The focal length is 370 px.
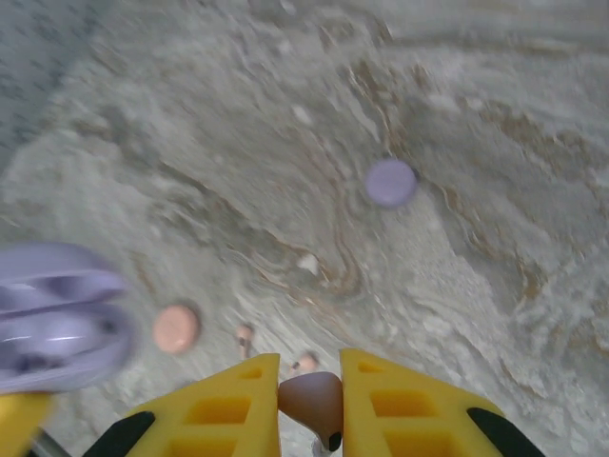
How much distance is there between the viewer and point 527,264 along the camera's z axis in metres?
0.318

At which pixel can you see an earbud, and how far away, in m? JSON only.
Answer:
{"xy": [312, 398], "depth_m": 0.081}

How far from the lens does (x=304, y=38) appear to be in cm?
47.3

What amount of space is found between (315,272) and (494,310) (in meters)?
0.164

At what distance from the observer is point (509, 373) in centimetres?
29.8

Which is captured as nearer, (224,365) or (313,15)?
(224,365)

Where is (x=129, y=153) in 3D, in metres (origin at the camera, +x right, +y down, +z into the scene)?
(-0.240, -0.103, 0.505)

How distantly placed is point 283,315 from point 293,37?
352 millimetres

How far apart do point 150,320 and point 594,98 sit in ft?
1.644

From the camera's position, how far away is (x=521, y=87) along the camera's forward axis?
0.367 m

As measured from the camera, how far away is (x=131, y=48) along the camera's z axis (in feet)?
1.890

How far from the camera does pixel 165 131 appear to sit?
49.8 centimetres

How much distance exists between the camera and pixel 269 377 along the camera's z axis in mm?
76

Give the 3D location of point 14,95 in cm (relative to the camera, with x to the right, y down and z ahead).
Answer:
(-48.2, -22.1, 61.0)

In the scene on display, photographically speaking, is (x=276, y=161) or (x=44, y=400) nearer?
(x=44, y=400)

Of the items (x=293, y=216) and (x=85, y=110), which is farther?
(x=85, y=110)

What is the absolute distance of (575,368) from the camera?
286mm

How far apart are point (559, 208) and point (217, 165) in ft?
1.183
